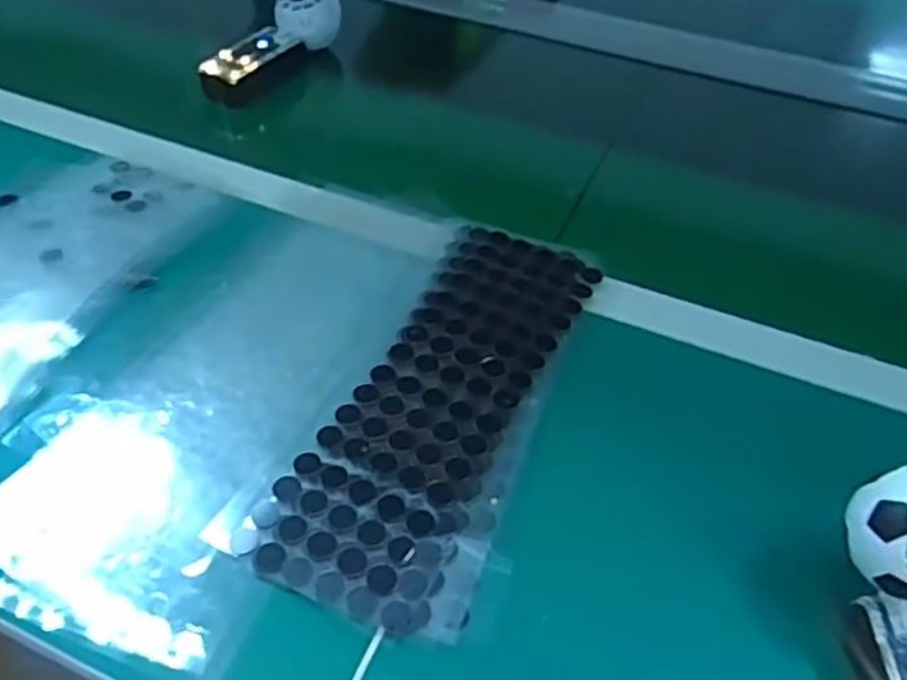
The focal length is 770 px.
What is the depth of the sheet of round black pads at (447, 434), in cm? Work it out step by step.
Opposite edges: (492, 230), (340, 612)
True span ≈ 25.5 cm
Span in the image = √((492 - 340)² + (612 - 230)²) = 411 px
Distance = focal length × true span / span in the image = 770 × 25.5 / 411 = 47.8 cm
